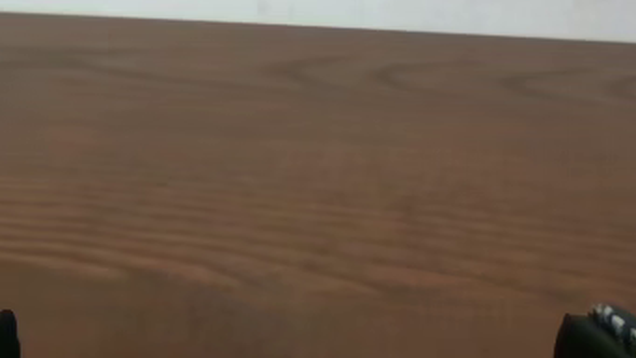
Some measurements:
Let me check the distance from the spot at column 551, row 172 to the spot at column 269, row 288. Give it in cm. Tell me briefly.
Somewhere around 21.9 cm.
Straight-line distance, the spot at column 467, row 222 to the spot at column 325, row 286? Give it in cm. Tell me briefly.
I get 10.4 cm.
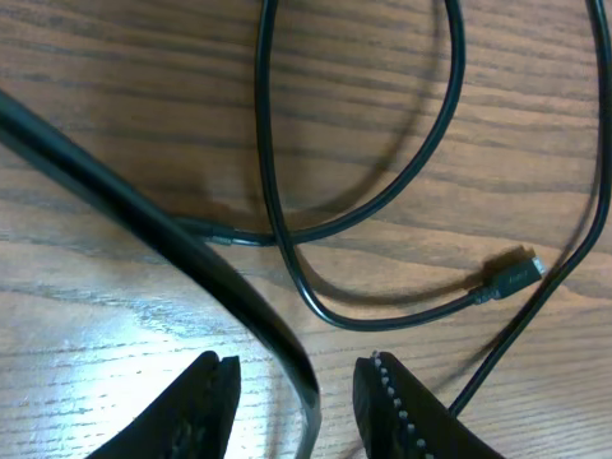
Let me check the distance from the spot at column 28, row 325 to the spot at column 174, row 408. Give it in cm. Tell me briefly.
Somewhere around 7.9 cm.
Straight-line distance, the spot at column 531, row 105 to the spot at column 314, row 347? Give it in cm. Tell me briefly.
I get 12.6 cm.
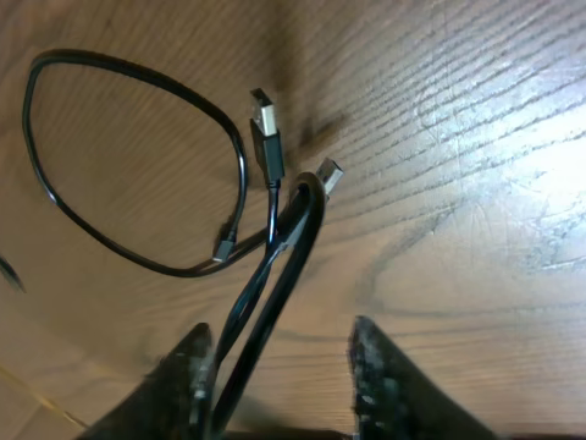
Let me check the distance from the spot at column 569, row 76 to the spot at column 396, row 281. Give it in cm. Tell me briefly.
Somewhere around 12.6 cm.
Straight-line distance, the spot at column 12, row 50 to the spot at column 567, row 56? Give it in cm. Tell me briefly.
I get 25.4 cm.
